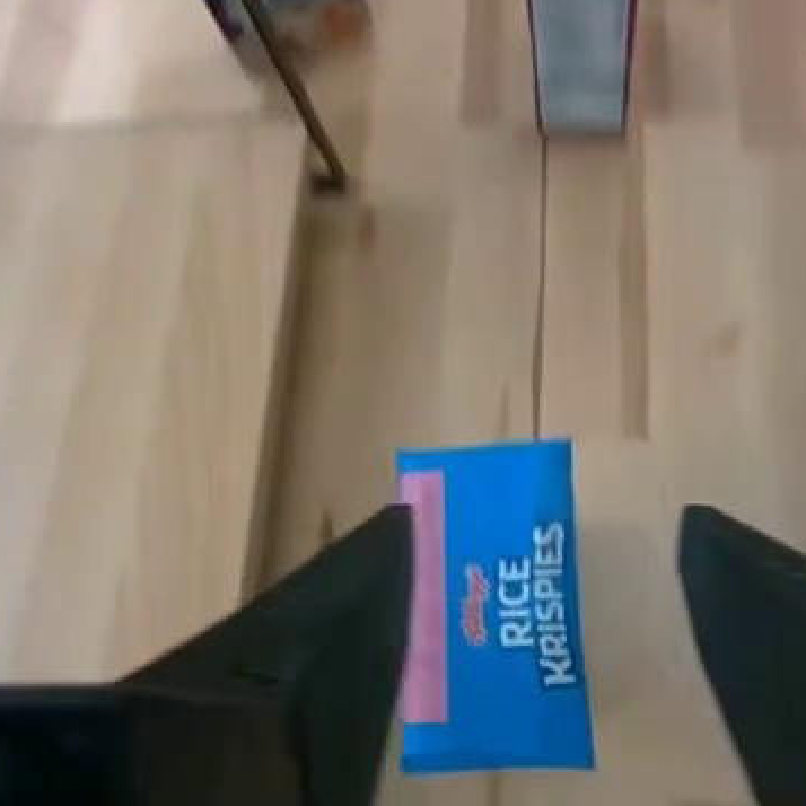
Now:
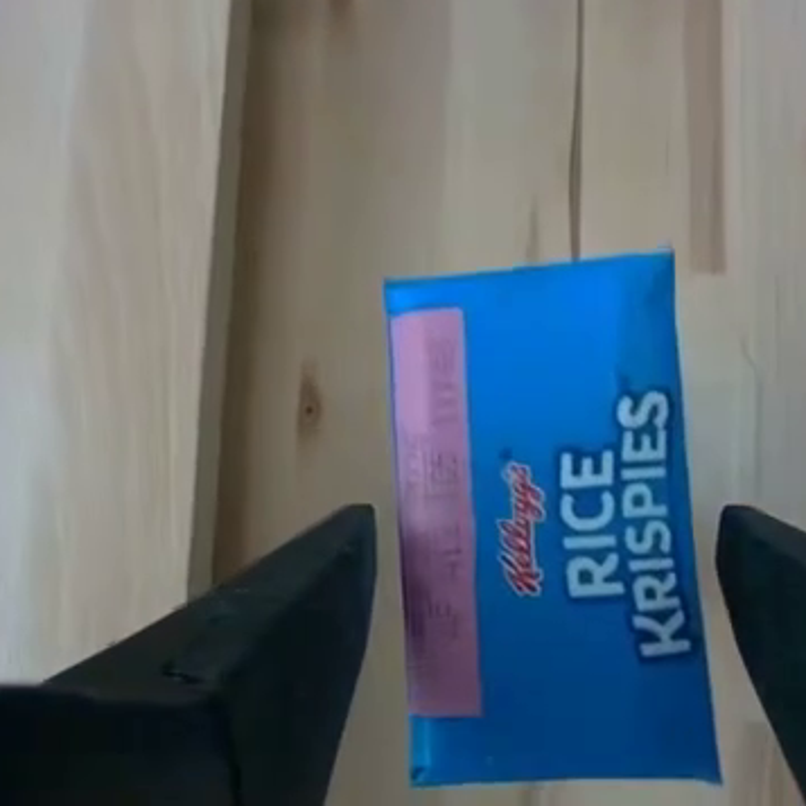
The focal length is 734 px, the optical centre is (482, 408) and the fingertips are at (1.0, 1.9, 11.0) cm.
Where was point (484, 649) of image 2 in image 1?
[449, 678]
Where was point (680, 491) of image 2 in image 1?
[571, 583]
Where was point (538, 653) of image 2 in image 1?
[482, 682]
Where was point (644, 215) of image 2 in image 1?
[589, 395]
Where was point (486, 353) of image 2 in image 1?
[458, 498]
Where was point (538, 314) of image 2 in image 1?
[488, 477]
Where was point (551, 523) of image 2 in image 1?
[492, 601]
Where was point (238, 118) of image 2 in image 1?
[290, 318]
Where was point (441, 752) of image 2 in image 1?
[420, 746]
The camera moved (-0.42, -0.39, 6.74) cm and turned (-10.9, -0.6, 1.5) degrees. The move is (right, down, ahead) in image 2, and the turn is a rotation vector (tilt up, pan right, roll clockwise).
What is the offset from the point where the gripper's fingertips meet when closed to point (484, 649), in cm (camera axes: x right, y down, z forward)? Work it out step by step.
Match in image 1: (449, 678)
Lens distortion: small
With the camera's turn undone = (449, 678) rotated by (10.9, 0.6, -1.5) degrees = (463, 529)
Shift in y = 529 - 649 = -120 px
Pixels from centre = 529 - 408 = 121 px
Depth = (focal length * move down - pixels from centre * move ahead) / shift = (734 * (-0.39) - 121 * 6.74) / (-120) = (-286.26 - 815.54) / (-120) = -1101.8 / (-120) = 9.2 cm
Right of the camera = (x - centre x) * depth / focal length = (484 - 482) * 9.2 / 734 = 0.0 cm
Down from the camera = (y - centre y) * depth / focal length = (649 - 408) * 9.2 / 734 = 3.0 cm
From the fingertips = (right, down, depth) - fingertips = (0.0, 3.0, 9.2) - (1.0, 1.9, 11.0) = (-1.0, 1.1, -1.8) cm
Between the fingers? yes
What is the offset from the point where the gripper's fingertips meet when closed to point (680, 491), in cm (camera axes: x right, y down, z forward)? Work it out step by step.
Match in image 1: (571, 583)
Lens distortion: small
With the camera's turn undone = (571, 583) rotated by (10.9, 0.6, -1.5) degrees = (579, 438)
Shift in x = 579 - 680 = -101 px
Pixels from centre = 579 - 482 = 97 px
Depth = (focal length * move right - pixels from centre * move ahead) / shift = (734 * (-0.42) - 97 * 6.74) / (-101) = (-308.28 - 653.78) / (-101) = -962.06 / (-101) = 9.5 cm
Right of the camera = (x - centre x) * depth / focal length = (680 - 482) * 9.5 / 734 = 2.6 cm
Down from the camera = (y - centre y) * depth / focal length = (491 - 408) * 9.5 / 734 = 1.1 cm
From the fingertips = (right, down, depth) - fingertips = (2.6, 1.1, 9.5) - (1.0, 1.9, 11.0) = (1.6, -0.8, -1.5) cm
Between the fingers? maybe
